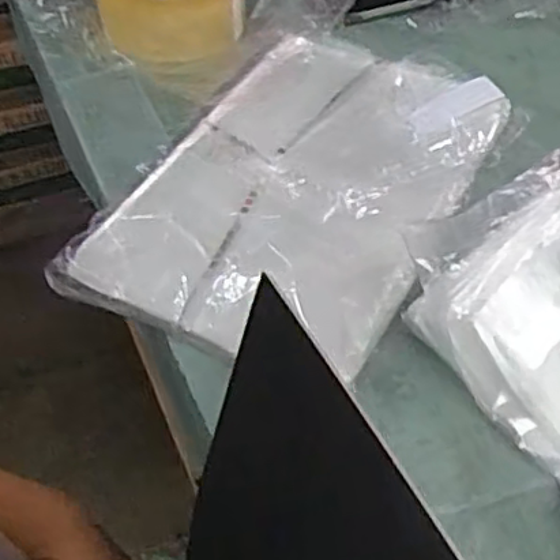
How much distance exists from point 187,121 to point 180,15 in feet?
0.379

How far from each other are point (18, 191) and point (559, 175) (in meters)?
1.414

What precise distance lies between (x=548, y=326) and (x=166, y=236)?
0.933 feet

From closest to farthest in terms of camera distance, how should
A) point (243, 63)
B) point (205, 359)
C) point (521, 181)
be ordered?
point (521, 181) → point (205, 359) → point (243, 63)

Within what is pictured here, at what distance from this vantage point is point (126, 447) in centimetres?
169.7

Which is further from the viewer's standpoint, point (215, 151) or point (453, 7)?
point (453, 7)

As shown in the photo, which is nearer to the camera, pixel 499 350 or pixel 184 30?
pixel 499 350

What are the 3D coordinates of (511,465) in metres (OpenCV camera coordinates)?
(0.145, 0.116, 0.479)

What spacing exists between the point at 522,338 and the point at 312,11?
412 mm

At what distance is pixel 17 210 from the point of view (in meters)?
1.714

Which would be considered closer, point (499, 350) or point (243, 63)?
point (499, 350)

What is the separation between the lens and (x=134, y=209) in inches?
23.71

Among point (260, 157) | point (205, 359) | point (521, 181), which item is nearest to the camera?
point (521, 181)

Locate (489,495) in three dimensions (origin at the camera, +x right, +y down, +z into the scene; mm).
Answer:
(129, 133, 474)

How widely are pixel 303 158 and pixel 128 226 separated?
0.495ft

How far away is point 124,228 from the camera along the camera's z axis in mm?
591

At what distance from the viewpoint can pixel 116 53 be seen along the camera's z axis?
759 millimetres

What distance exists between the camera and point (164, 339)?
551 mm

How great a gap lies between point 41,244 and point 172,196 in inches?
48.74

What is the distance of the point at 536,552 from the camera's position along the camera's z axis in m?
0.452

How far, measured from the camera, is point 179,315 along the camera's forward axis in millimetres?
549

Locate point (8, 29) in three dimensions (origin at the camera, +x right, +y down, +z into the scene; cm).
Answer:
(-45.4, -42.2, 135.2)

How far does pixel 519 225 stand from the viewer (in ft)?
1.510
